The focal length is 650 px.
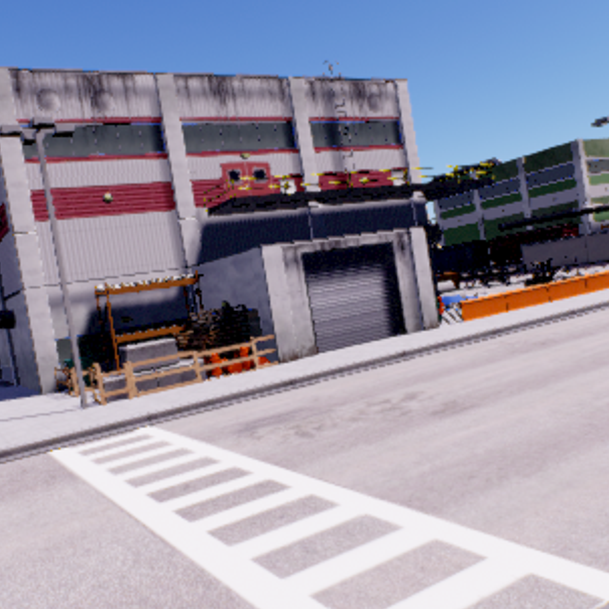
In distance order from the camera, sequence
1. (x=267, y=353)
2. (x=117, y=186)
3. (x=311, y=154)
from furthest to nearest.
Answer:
(x=311, y=154) → (x=117, y=186) → (x=267, y=353)

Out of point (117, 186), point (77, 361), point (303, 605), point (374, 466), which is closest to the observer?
point (303, 605)

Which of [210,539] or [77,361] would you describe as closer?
[210,539]

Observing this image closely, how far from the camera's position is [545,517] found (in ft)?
26.6

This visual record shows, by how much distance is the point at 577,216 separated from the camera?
80200 millimetres

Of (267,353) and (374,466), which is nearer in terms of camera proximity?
(374,466)

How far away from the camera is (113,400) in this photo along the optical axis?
23.0m

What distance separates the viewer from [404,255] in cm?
3055

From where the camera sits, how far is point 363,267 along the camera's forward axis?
29632 millimetres

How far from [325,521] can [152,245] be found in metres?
25.3

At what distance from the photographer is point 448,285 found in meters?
48.2

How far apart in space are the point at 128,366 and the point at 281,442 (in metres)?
10.8

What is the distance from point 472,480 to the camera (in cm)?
982

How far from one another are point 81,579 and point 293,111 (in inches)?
1274

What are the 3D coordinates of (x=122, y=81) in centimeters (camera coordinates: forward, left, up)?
(3194, 920, 1112)

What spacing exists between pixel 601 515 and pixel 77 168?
2837 centimetres

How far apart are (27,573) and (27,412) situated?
16382 millimetres

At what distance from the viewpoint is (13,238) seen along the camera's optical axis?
2896 cm

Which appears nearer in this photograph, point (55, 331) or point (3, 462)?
point (3, 462)

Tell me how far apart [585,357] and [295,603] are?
1441cm

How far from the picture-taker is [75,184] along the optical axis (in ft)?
99.9

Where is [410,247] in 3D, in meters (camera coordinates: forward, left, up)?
(30.59, -4.88, 2.71)

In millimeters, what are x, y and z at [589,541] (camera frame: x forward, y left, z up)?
(7290, -3149, -2635)
